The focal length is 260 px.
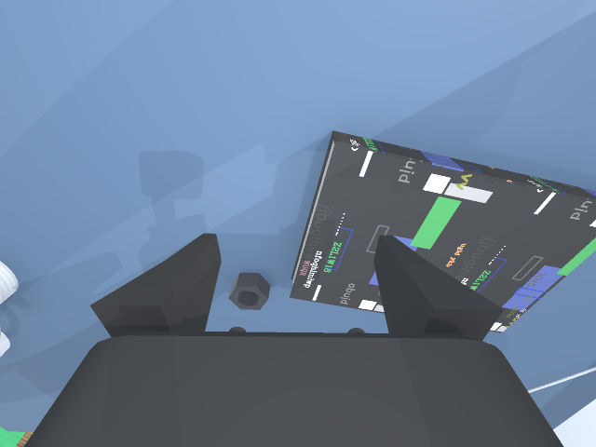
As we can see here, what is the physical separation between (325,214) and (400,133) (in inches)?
2.79

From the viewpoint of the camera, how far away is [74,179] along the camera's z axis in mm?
196

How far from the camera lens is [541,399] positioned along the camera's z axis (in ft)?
1.213

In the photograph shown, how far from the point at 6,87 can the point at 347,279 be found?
0.260 metres

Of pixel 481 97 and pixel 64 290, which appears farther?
pixel 64 290

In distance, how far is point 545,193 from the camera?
0.165 m

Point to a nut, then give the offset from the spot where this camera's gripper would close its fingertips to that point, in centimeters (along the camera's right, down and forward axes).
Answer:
(250, 298), offset (-4.6, 6.0, 11.9)

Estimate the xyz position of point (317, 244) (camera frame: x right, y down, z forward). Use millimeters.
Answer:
(14, 15, 195)

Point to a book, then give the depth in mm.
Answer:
(440,222), 180 mm

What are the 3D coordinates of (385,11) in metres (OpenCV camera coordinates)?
(0.045, -0.109, 0.135)

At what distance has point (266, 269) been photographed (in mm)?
243

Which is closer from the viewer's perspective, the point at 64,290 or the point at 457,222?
the point at 457,222

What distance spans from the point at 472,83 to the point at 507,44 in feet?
0.071

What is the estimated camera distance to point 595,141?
0.168m

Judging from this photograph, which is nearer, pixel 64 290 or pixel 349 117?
pixel 349 117

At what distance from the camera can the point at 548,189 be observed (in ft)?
0.541

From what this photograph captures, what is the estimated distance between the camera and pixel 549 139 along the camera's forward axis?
16.9cm

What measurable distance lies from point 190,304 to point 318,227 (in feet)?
0.350

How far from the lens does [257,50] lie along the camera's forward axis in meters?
0.147
